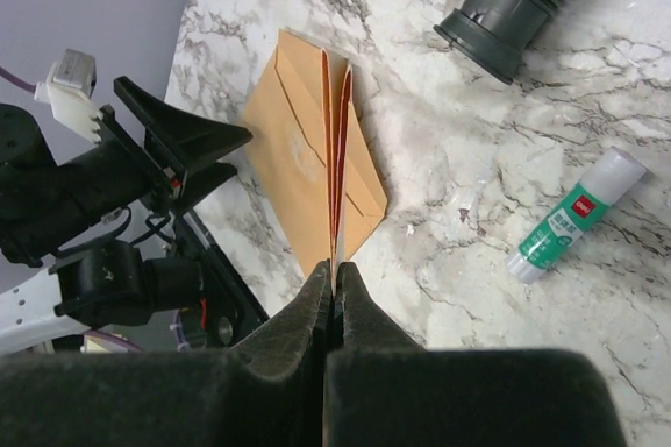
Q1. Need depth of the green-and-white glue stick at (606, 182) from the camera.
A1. 0.216 m

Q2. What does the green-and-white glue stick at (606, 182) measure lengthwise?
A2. 0.082 m

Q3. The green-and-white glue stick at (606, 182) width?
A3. 0.018 m

